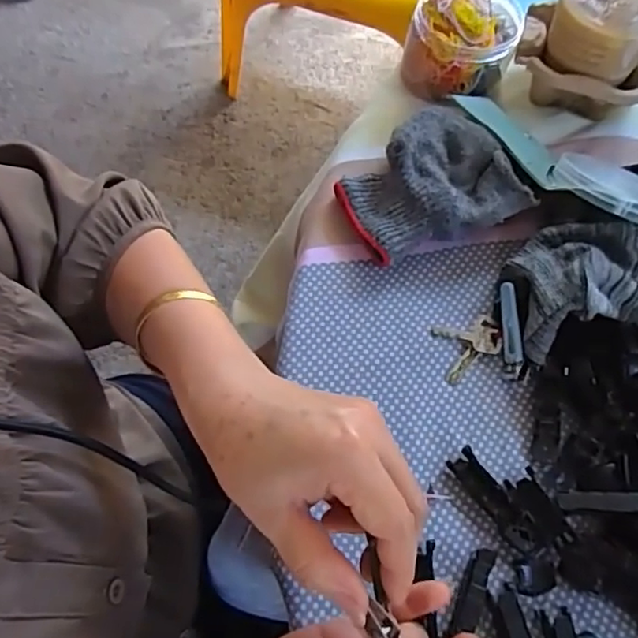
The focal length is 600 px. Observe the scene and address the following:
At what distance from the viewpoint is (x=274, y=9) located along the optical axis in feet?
5.742

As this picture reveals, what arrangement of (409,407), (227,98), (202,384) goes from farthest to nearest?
(227,98) > (409,407) > (202,384)

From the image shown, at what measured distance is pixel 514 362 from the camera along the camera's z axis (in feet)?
1.306

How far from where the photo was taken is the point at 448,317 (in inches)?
16.35

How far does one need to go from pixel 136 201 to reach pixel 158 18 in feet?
5.224

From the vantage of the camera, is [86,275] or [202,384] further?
[86,275]

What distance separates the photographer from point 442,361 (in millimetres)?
403

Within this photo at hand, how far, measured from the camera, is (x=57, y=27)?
1.617 metres

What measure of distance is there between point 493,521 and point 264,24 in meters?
1.713

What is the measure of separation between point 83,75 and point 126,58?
13.4 cm

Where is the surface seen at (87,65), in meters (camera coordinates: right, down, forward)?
(-0.620, -0.682, 1.574)

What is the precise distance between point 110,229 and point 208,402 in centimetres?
14.3

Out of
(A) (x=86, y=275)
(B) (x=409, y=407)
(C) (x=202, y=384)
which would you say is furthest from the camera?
(B) (x=409, y=407)

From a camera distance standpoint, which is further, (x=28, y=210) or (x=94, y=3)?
(x=94, y=3)

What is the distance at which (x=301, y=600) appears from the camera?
0.337 meters

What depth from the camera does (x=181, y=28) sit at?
1688 mm

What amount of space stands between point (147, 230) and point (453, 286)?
211 millimetres

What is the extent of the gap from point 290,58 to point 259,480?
1.664 meters

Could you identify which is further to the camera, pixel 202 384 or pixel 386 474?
pixel 202 384

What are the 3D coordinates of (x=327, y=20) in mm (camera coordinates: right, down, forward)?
(24, -867, 1748)

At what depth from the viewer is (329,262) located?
1.407ft

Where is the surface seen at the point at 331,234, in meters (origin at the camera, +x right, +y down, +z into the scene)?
(0.009, -0.062, 0.439)

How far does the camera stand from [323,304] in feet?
1.365
